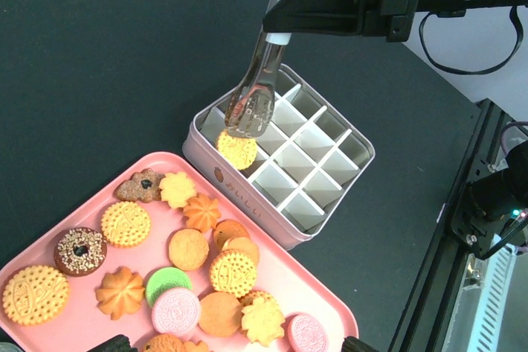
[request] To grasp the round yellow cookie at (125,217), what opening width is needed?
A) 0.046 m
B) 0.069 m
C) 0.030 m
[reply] A) 0.046 m
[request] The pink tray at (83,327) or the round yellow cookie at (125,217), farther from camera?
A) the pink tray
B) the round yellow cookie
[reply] B) the round yellow cookie
